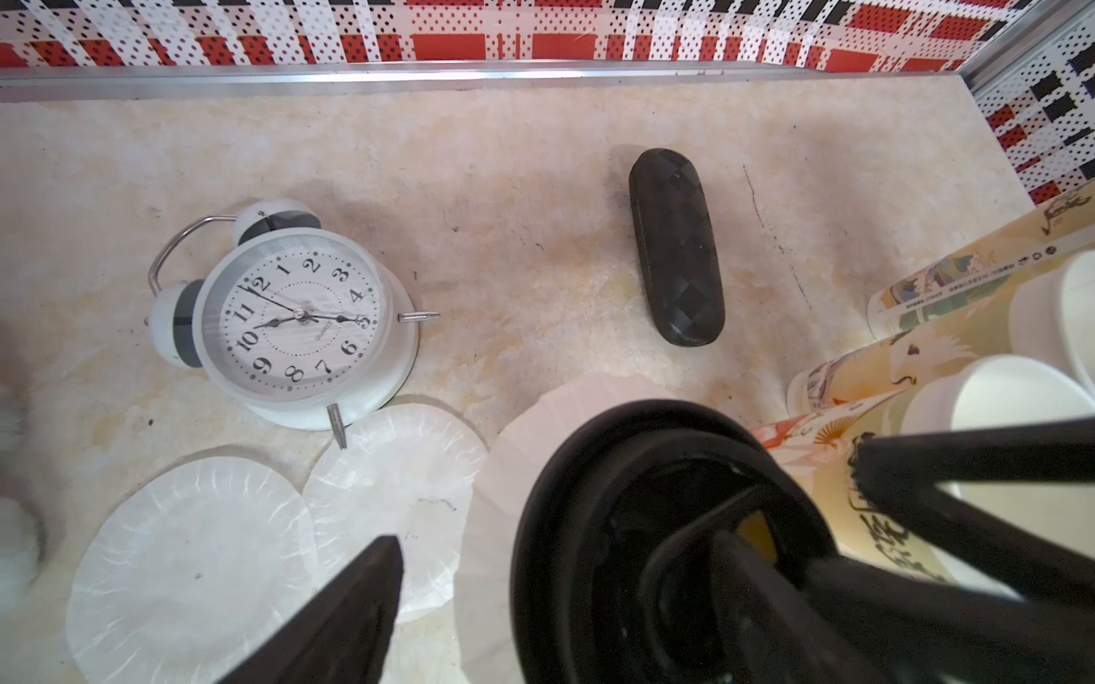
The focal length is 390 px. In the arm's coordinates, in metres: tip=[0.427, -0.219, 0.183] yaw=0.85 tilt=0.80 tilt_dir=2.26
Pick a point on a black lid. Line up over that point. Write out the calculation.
Black lid: at (569, 485)
Where the gripper would land: (553, 555)
Error right in the image ≈ 0.003 m
Error up in the image ≈ 0.016 m
Image right, in the arm's axes = (cos(yaw), sin(yaw)) = (cos(0.85), sin(0.85)) = (0.660, 0.751)
Image up, in the arm's axes = (-sin(yaw), cos(yaw)) = (-0.751, 0.660)
Move = error right × image right + error up × image up = 0.003 × (0.660, 0.751) + 0.016 × (-0.751, 0.660) = (-0.010, 0.013) m
New position = tip + move = (0.427, -0.219) + (-0.010, 0.013) = (0.417, -0.206) m
Length of the move = √((-0.010)² + 0.013²) = 0.016 m
Lined up before the move (within 0.02 m)? 0.016 < 0.02, so yes
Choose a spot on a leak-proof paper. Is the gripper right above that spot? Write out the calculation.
Leak-proof paper: at (551, 427)
Where the gripper would land: (553, 555)
Error right in the image ≈ 0.000 m
Error up in the image ≈ 0.030 m
Image right, in the arm's axes = (cos(yaw), sin(yaw)) = (cos(0.85), sin(0.85)) = (0.660, 0.751)
Image up, in the arm's axes = (-sin(yaw), cos(yaw)) = (-0.751, 0.660)
Move = error right × image right + error up × image up = 0.000 × (0.660, 0.751) + 0.030 × (-0.751, 0.660) = (-0.023, 0.020) m
New position = tip + move = (0.427, -0.219) + (-0.023, 0.020) = (0.404, -0.199) m
Length of the move = √((-0.023)² + 0.020²) = 0.030 m
Lined up (within 0.02 m)? 0.030 ≥ 0.02, so no
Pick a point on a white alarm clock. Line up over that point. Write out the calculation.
White alarm clock: at (295, 320)
Where the gripper would land: (553, 555)
Error right in the image ≈ -0.132 m
Error up in the image ≈ 0.099 m
Image right, in the arm's axes = (cos(yaw), sin(yaw)) = (cos(0.85), sin(0.85)) = (0.660, 0.751)
Image up, in the arm's axes = (-sin(yaw), cos(yaw)) = (-0.751, 0.660)
Move = error right × image right + error up × image up = -0.132 × (0.660, 0.751) + 0.099 × (-0.751, 0.660) = (-0.161, -0.034) m
New position = tip + move = (0.427, -0.219) + (-0.161, -0.034) = (0.266, -0.253) m
Length of the move = √((-0.161)² + (-0.034)²) = 0.165 m
Lined up before the move (within 0.02 m)? 0.165 ≥ 0.02, so no
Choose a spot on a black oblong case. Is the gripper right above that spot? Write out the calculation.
Black oblong case: at (676, 249)
Where the gripper would land: (553, 555)
Error right in the image ≈ 0.119 m
Error up in the image ≈ 0.172 m
Image right, in the arm's axes = (cos(yaw), sin(yaw)) = (cos(0.85), sin(0.85)) = (0.660, 0.751)
Image up, in the arm's axes = (-sin(yaw), cos(yaw)) = (-0.751, 0.660)
Move = error right × image right + error up × image up = 0.119 × (0.660, 0.751) + 0.172 × (-0.751, 0.660) = (-0.051, 0.203) m
New position = tip + move = (0.427, -0.219) + (-0.051, 0.203) = (0.376, -0.016) m
Length of the move = √((-0.051)² + 0.203²) = 0.209 m
Lined up (within 0.02 m)? 0.209 ≥ 0.02, so no
